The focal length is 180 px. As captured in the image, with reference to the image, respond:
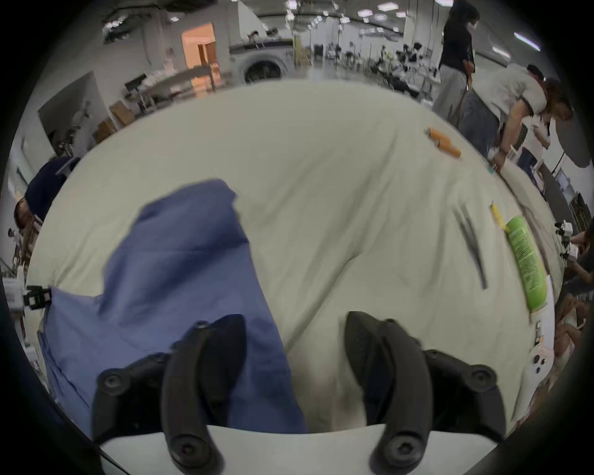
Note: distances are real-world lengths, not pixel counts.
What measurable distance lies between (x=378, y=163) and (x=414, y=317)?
19.3 cm

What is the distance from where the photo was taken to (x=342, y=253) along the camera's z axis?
14.5 cm

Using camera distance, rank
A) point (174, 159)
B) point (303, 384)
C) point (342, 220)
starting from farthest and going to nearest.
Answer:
point (174, 159), point (342, 220), point (303, 384)

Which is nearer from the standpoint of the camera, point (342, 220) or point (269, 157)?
point (342, 220)

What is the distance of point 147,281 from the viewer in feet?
0.305

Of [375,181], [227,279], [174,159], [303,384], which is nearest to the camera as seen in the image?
[303,384]

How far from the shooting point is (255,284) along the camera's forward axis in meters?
0.128

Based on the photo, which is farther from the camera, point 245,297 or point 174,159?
point 174,159

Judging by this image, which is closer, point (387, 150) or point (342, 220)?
point (342, 220)

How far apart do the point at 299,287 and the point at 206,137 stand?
0.300m

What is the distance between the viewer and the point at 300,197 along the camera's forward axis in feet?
0.579

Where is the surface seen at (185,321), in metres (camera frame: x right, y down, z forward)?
(-0.079, 0.059, 0.099)

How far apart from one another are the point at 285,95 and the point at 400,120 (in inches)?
12.14

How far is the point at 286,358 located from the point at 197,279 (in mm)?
92

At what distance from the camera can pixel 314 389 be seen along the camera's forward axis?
9.1 centimetres

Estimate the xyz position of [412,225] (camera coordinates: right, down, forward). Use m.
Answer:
(0.121, -0.013, 0.159)

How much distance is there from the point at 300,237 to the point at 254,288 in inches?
2.31

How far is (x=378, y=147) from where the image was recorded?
0.234 metres

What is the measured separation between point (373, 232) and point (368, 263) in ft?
0.109

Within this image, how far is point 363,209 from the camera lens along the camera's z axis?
168 mm

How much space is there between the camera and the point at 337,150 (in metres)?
0.224

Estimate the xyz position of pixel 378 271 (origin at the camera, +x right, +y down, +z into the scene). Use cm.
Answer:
(6.8, 2.8, 13.5)

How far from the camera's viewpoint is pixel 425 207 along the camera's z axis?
0.568 ft
